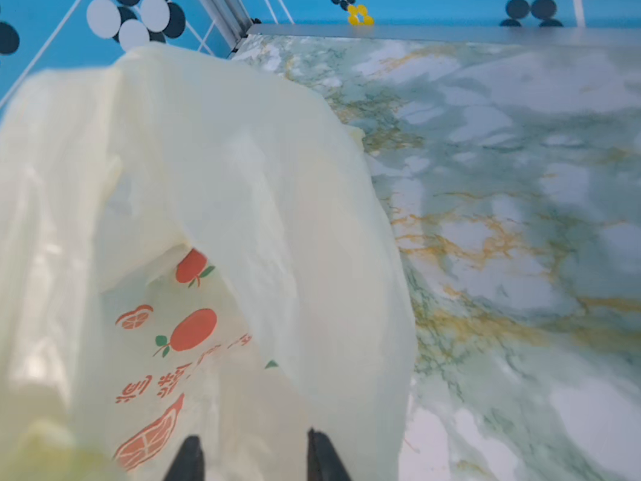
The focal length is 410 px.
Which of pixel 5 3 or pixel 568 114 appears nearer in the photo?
pixel 568 114

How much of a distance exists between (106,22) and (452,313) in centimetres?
55.0

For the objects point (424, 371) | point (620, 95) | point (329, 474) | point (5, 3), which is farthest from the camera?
point (5, 3)

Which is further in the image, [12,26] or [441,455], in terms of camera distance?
[12,26]

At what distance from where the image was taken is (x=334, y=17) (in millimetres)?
539

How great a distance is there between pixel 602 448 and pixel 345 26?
46.5 cm

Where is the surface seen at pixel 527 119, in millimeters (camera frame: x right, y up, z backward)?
(155, 89, -343)

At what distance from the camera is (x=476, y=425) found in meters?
0.261

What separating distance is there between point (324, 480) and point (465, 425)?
212 millimetres

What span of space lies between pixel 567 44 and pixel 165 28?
505mm

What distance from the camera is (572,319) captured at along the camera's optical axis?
0.269m

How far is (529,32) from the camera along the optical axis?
1.310 feet

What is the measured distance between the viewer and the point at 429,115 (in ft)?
1.256

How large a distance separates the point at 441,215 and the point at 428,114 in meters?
0.102

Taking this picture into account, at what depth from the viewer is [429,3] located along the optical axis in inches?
17.69

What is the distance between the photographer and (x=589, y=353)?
0.846ft

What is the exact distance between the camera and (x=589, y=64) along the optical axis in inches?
13.54

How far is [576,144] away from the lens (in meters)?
0.318

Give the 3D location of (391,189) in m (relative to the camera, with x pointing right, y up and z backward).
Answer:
(0.058, 0.042, -0.363)

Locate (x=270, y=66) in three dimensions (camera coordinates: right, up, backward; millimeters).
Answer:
(-69, 219, -532)

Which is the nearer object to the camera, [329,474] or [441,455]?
[329,474]

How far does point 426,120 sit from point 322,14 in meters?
0.265

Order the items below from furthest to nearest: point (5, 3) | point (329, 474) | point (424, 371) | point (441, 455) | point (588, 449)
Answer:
1. point (5, 3)
2. point (424, 371)
3. point (441, 455)
4. point (588, 449)
5. point (329, 474)
